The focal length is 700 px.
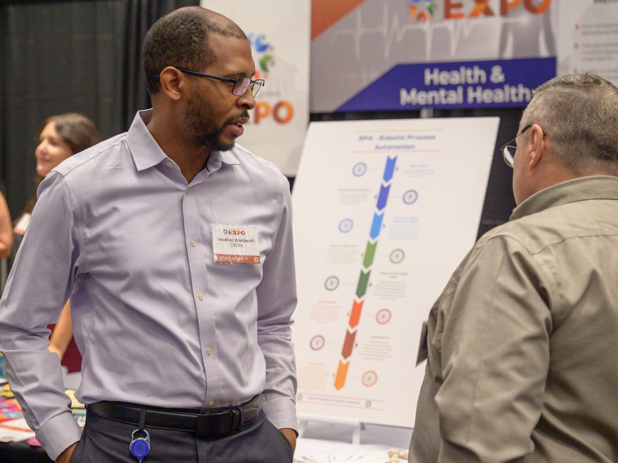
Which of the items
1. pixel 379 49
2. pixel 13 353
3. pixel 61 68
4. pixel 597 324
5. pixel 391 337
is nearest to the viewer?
pixel 597 324

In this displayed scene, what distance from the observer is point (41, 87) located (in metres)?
5.00

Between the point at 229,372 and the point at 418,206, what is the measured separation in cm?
160

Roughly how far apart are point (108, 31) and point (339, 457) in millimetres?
3517

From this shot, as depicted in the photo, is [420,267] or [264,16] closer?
[420,267]

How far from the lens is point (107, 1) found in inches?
188

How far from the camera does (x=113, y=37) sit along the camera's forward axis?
479 centimetres

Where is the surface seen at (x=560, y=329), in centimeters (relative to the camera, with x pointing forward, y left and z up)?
(114, -41, -16)

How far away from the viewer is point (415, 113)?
13.4 feet

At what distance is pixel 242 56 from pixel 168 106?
0.20 metres

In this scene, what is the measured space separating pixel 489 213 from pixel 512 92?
0.67 meters

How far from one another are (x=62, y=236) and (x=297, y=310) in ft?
5.20

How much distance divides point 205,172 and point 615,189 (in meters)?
0.84

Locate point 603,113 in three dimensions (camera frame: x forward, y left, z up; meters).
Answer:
(1.23, -0.52, 0.21)

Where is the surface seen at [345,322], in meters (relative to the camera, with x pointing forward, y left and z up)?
(2.84, -0.15, -0.37)

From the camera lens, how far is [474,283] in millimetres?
1169

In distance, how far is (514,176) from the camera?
135 centimetres

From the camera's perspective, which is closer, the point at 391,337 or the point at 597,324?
the point at 597,324

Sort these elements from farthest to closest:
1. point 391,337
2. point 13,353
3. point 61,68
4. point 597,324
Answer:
point 61,68
point 391,337
point 13,353
point 597,324

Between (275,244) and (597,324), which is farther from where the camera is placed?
(275,244)

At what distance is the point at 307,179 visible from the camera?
10.3ft

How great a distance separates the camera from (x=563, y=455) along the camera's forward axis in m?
1.15

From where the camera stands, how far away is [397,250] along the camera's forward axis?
9.39ft
